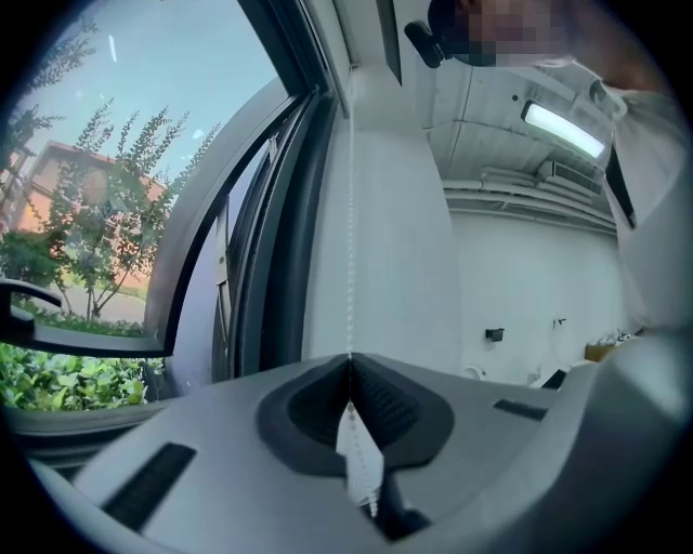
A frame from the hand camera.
Query: What's the depth to the spot at [296, 304] (cm)?
Result: The depth is 22.3 cm.
Query: Where along the depth axis is the spot at [482, 176], counting from the camera (cm)?
Result: Somewhere near 130.9 cm.
Query: Tell which is farther away: the spot at [209, 182] or the spot at [476, 364].
Result: I'd go with the spot at [476, 364].
Query: From this vantage point, how far off is the spot at [295, 280] (cm)?
Result: It's roughly 22.7 cm from the lens.
Query: Can you tell how far the spot at [286, 216] is from the camera (cm)?
Result: Roughly 25.3 cm.
Query: How far from the camera would you say the spot at [357, 311] is (cm)?
Result: About 22.7 cm from the camera.
Query: How far apart, point to point, are the spot at [209, 182] and the spot at [296, 304] (cm)?
Result: I'd say 31.6 cm.
Query: So how far is the spot at [476, 364] from the spot at [482, 176] (cm)?
Result: It comes to 200.9 cm.
